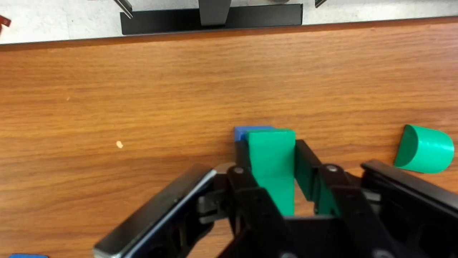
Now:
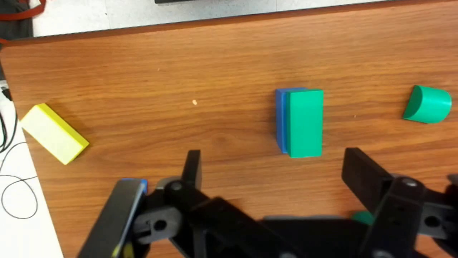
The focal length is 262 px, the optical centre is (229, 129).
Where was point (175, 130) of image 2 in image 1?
[91, 183]
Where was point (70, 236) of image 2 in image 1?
out of view
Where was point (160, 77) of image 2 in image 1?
[70, 110]
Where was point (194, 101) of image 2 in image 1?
[118, 144]
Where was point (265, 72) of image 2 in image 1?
[215, 105]
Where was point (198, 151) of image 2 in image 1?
on the gripper
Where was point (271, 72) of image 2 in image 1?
[224, 105]
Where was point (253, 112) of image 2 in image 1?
[201, 158]
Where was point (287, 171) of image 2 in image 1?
hidden
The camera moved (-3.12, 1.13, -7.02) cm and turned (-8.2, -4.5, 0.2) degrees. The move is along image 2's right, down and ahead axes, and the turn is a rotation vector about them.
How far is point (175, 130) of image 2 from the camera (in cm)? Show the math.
Match in image 1: (91, 183)
Lens distortion: small
Without the rotation = (91, 183) rotated by (8.2, 4.5, -0.2) degrees = (119, 144)
Parallax in x = 119 - 175 = -56 px
Pixels from centre = 119 - 229 = -110 px
Depth = (focal length × move right - pixels from centre × move ahead) / parallax = (262 × (-3.12) - (-110) × (-7.02)) / (-56) = (-817.44 - 772.2) / (-56) = -1589.64 / (-56) = 28.4 cm
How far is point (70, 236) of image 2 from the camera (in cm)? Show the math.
Match in image 1: out of view, so can't triangulate
Depth by eye ≈ 32.4 cm
